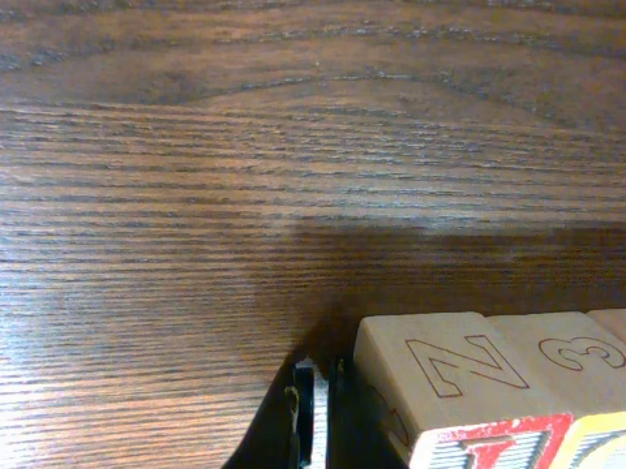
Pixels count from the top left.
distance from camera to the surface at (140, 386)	89mm
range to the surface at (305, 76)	70mm
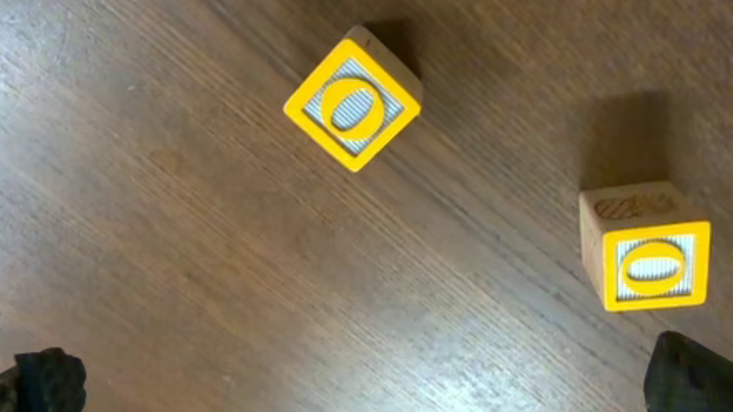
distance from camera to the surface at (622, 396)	233mm
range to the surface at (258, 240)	218mm
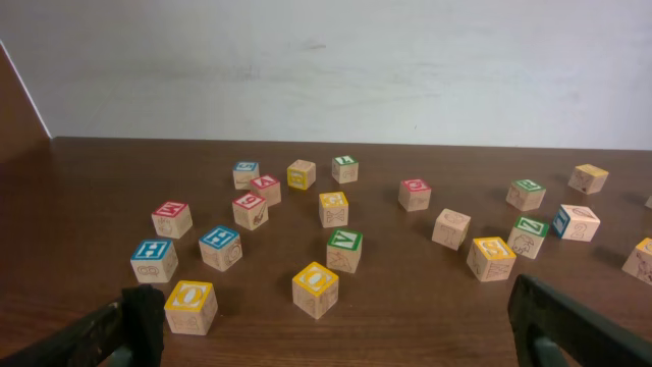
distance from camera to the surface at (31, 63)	591mm
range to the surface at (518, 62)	553mm
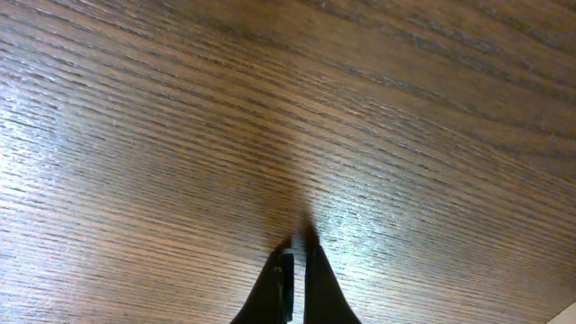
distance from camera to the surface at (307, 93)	71mm
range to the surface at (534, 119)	80mm
